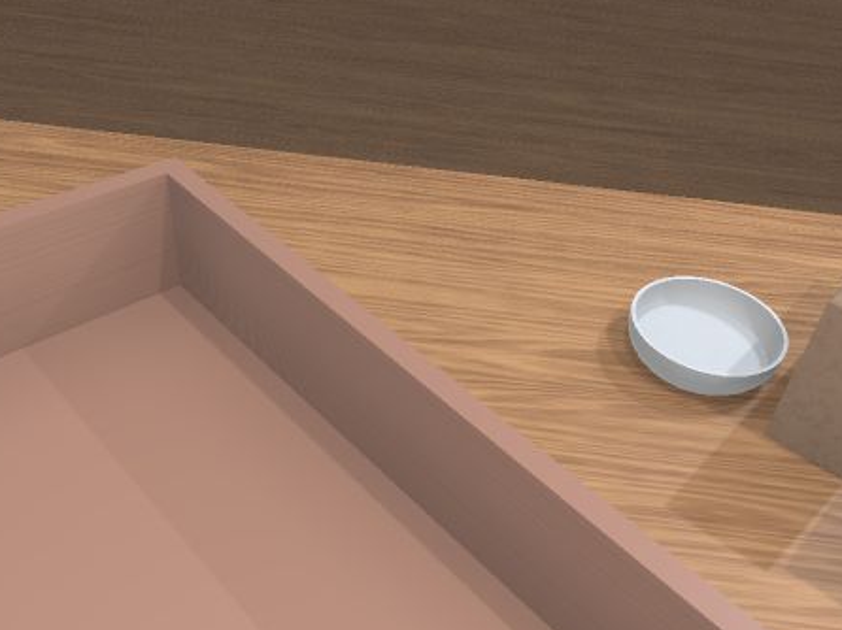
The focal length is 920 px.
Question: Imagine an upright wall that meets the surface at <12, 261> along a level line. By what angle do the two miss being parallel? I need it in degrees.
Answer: 0

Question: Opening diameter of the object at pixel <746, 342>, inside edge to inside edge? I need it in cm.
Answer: 5.4

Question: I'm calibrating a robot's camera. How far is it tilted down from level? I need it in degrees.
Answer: 39

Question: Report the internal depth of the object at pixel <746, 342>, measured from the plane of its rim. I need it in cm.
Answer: 1.1

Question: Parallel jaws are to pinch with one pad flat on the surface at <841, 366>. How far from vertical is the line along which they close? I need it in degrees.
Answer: 90

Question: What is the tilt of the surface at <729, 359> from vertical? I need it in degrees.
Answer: 90

